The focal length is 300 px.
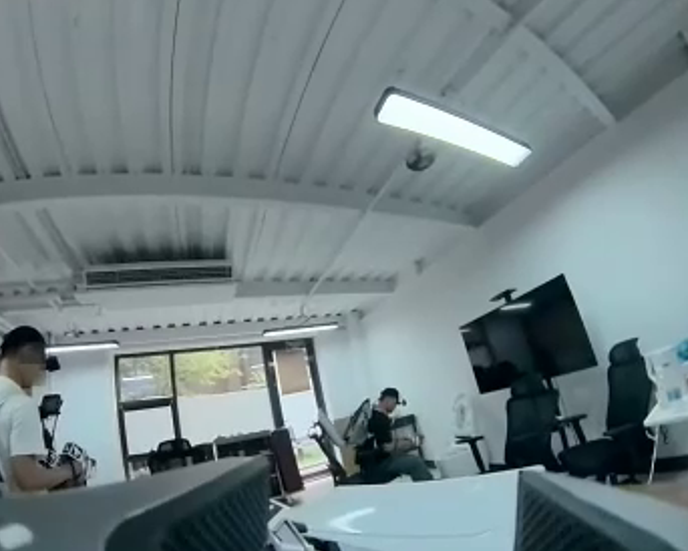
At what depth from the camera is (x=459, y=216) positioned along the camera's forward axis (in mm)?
3309

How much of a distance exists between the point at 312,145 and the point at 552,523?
8.559 feet

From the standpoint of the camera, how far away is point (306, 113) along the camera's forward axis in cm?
213.4

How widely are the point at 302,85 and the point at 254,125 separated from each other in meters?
0.47

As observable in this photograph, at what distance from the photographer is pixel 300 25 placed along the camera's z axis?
1578 mm

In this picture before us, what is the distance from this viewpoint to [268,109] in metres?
2.07

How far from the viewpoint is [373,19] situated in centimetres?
156.7

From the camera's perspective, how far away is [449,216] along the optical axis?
3240 millimetres

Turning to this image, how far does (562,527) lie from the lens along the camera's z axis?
0.05 meters

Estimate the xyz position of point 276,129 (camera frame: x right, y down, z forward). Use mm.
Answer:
(-519, -1087, 2227)

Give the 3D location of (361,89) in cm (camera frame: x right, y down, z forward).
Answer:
(8.7, -130.1, 200.3)

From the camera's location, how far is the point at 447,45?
1.71 meters

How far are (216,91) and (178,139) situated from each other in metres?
0.51

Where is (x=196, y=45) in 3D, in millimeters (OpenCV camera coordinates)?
(-916, -1370, 1577)

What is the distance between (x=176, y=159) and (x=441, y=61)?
207.4 centimetres

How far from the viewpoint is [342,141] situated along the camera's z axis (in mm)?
2390
